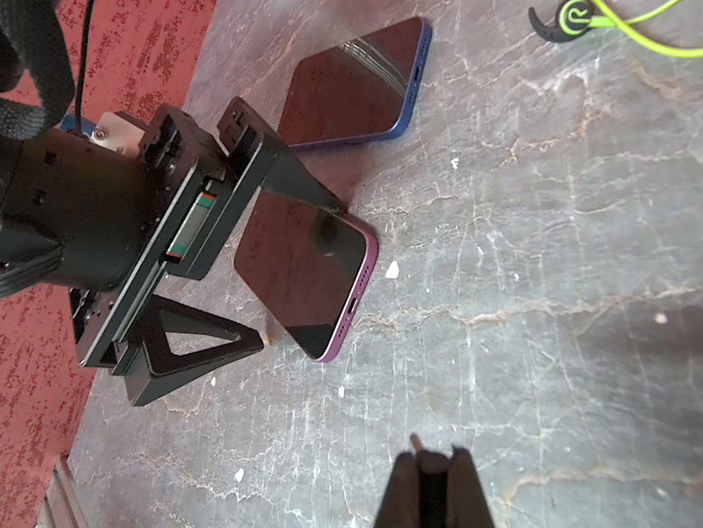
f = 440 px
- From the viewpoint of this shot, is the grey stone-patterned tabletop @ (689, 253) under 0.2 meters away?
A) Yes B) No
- A) Yes
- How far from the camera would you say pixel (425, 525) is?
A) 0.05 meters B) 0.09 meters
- B) 0.09 meters
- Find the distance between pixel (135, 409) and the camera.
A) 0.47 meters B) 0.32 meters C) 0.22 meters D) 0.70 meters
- A) 0.47 meters
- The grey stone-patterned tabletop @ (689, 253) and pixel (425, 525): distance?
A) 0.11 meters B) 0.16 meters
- A) 0.11 meters
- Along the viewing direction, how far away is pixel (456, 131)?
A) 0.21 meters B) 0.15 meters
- A) 0.21 meters
